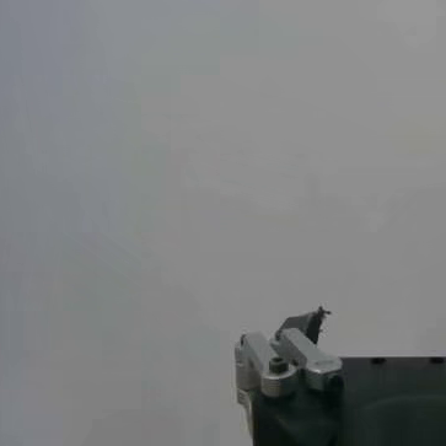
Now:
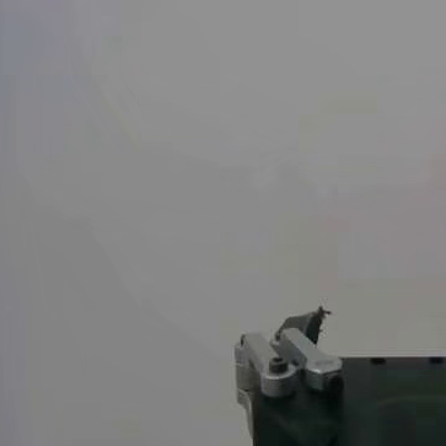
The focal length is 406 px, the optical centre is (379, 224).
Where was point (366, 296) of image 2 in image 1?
[364, 277]
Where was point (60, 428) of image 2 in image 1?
[56, 396]
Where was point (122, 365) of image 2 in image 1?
[117, 337]
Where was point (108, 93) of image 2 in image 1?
[109, 63]
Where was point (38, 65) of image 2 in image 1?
[38, 31]
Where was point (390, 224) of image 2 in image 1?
[390, 206]
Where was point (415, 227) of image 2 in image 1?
[416, 210]
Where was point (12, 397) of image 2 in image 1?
[8, 364]
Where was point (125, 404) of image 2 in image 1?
[120, 375]
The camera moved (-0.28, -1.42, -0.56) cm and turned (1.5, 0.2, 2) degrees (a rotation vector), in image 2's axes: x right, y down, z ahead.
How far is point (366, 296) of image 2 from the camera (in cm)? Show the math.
Match in image 1: (364, 277)
Lens distortion: small
With the camera's turn undone = (364, 277) rotated by (-1.5, -0.2, -2) degrees = (365, 288)
Disparity in y = 288 - 296 = -8 px, too small to triangulate
Depth ~ 73.9 cm
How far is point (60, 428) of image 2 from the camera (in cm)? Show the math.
Match in image 1: (56, 396)
Lens distortion: too large to triangulate
Depth ~ 64.8 cm
